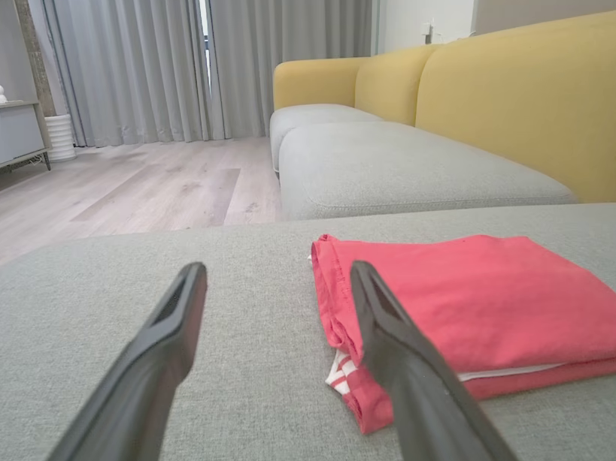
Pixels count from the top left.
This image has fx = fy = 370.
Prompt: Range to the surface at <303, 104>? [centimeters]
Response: approximately 280.8 cm

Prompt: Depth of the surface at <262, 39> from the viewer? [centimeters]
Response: approximately 341.8 cm

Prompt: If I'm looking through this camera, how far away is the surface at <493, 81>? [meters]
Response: approximately 1.107 m

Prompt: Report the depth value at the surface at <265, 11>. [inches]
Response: approximately 131.4 in

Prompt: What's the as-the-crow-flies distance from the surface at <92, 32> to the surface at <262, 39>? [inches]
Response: approximately 61.3 in

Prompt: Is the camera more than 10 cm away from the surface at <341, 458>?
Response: yep

